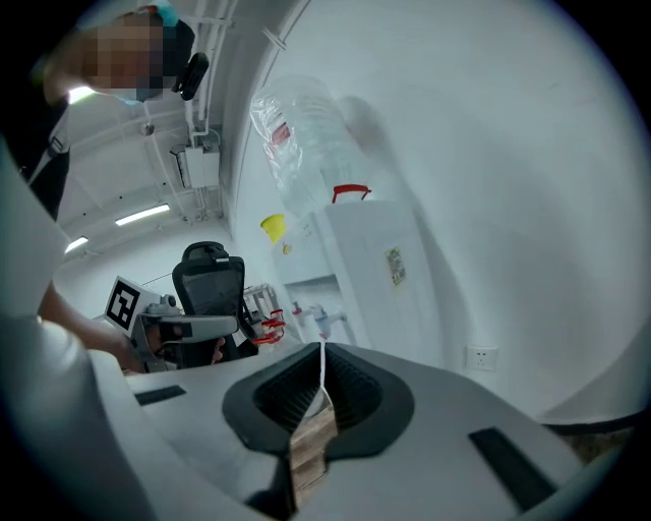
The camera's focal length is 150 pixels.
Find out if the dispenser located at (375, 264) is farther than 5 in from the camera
Yes.
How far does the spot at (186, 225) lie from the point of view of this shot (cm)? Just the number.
325.0
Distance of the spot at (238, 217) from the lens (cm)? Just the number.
238.5
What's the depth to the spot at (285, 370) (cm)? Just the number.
6.7
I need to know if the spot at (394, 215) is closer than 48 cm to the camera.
Yes.
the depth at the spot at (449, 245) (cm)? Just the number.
30.9
